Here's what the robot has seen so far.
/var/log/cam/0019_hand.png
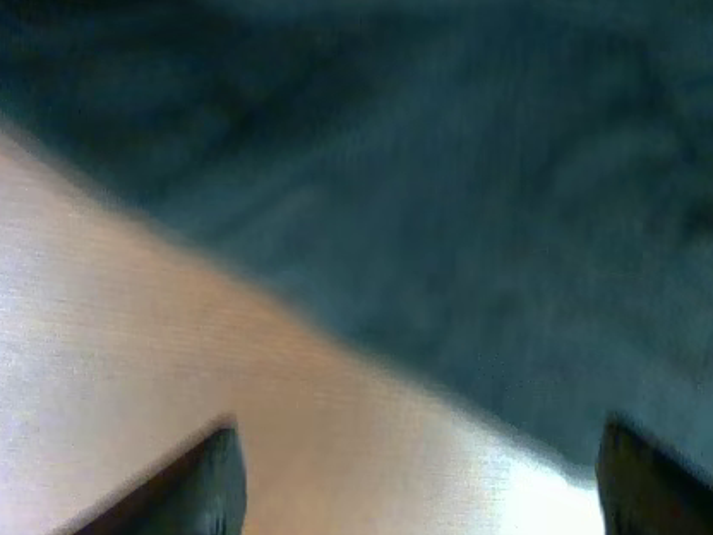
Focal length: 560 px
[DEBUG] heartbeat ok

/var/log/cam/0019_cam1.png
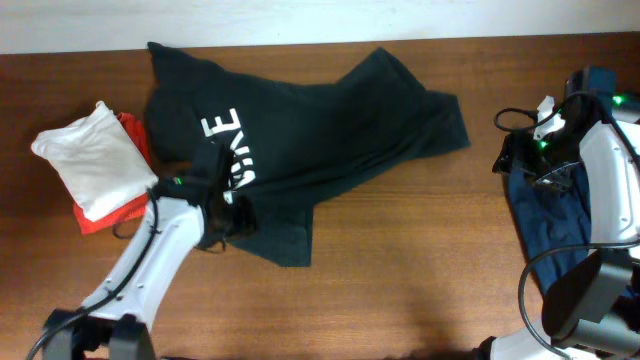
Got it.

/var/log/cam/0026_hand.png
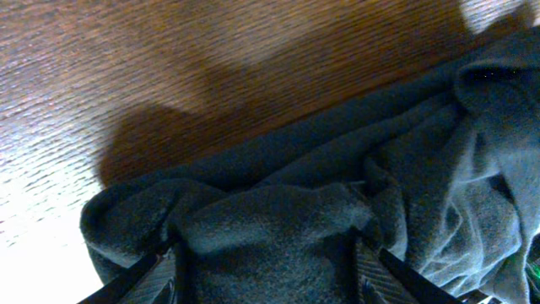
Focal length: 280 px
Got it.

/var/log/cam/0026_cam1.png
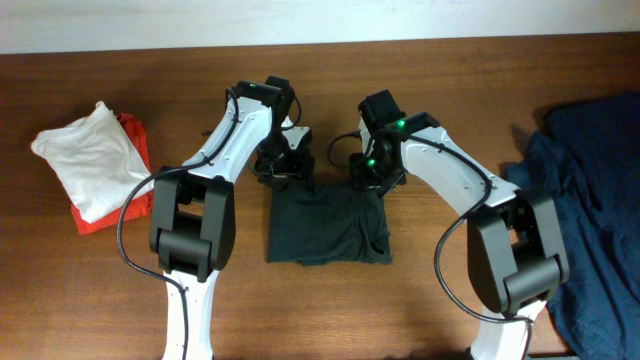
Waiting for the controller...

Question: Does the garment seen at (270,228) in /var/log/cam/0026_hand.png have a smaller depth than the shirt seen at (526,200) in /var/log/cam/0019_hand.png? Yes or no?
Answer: yes

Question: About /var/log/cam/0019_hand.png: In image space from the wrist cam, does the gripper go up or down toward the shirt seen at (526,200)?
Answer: up

